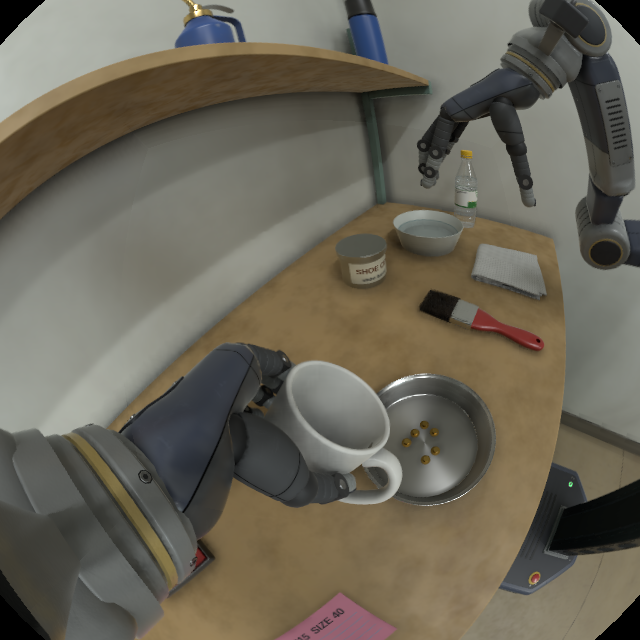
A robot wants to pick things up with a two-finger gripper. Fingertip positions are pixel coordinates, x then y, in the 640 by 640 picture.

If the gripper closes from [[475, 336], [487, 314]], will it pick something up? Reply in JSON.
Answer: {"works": true}

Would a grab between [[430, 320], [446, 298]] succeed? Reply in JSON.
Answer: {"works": false, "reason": "off_balance"}

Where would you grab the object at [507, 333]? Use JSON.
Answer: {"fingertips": [[465, 337], [475, 302]]}

